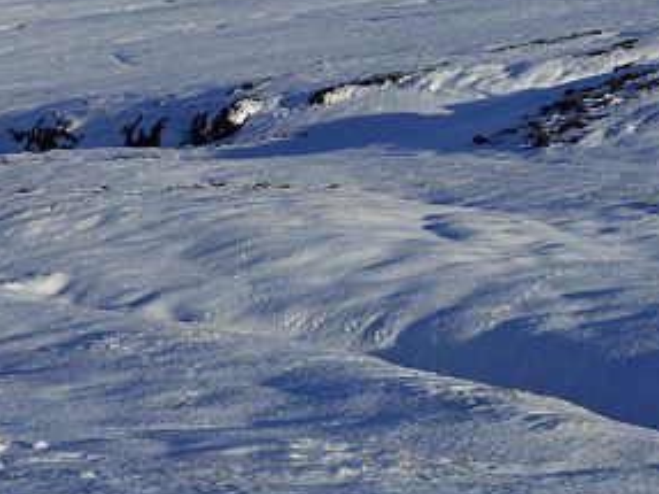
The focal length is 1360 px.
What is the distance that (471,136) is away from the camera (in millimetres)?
20236

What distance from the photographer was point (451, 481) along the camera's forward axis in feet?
23.9

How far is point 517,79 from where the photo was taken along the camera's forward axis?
23623 millimetres

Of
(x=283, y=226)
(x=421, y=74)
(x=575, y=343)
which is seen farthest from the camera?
(x=421, y=74)

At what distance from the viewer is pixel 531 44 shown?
2670cm

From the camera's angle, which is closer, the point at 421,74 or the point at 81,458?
the point at 81,458

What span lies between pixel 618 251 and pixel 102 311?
187 inches

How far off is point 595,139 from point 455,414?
10925 mm

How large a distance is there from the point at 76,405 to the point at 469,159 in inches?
400

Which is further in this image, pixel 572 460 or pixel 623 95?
pixel 623 95

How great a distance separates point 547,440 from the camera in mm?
8014

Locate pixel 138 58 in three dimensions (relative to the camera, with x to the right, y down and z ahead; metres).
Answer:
(-4.64, -4.60, 32.82)

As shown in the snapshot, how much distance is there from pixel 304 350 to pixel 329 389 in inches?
47.1

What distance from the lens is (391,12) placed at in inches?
1429

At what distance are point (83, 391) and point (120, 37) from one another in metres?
29.3

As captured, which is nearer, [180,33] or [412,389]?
[412,389]

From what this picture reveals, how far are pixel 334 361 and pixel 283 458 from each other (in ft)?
7.82

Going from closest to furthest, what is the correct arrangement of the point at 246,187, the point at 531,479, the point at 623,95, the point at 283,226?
the point at 531,479 → the point at 283,226 → the point at 246,187 → the point at 623,95

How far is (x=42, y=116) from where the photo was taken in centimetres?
2649

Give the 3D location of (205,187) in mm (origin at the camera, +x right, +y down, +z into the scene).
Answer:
(-1583, -763, 17336)

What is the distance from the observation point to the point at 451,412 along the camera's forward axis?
8605 millimetres

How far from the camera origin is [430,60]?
2612cm

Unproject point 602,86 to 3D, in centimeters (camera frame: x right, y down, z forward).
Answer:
(418, -248, 2140)
